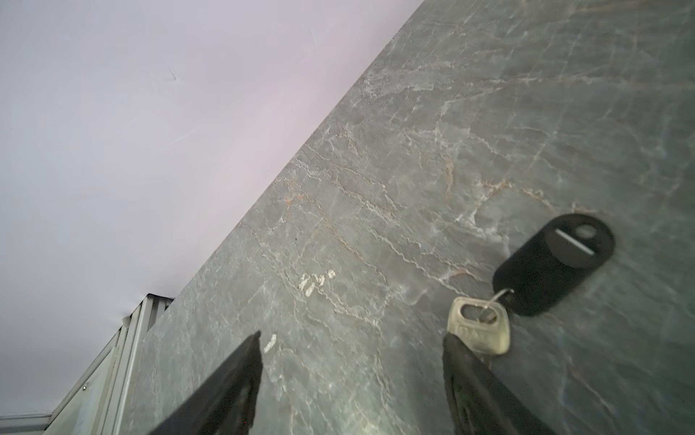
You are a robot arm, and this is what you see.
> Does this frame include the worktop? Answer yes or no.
yes
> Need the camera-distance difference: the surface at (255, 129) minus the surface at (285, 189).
~5.9 centimeters
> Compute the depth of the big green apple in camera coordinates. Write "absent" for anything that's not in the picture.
absent
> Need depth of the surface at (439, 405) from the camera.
~10.4 centimeters
